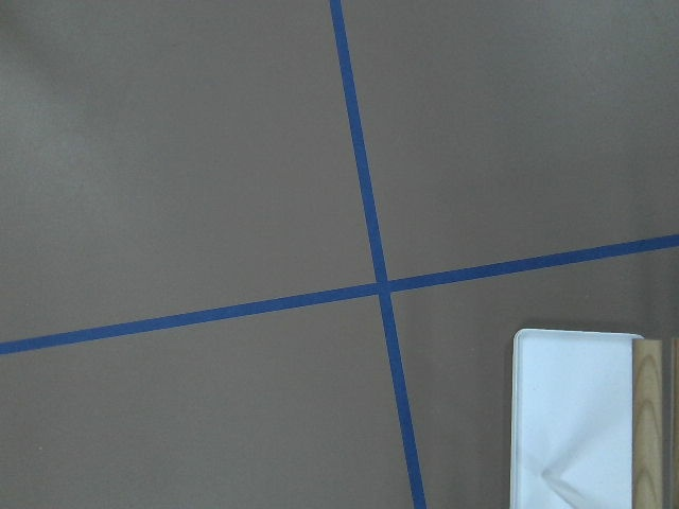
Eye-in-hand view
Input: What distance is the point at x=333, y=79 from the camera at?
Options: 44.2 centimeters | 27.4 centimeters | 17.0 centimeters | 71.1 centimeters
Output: 44.2 centimeters
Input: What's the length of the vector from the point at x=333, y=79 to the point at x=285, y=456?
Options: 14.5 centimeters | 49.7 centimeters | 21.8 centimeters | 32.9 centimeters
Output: 32.9 centimeters
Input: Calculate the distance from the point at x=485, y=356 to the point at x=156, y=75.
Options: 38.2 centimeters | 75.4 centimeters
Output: 38.2 centimeters
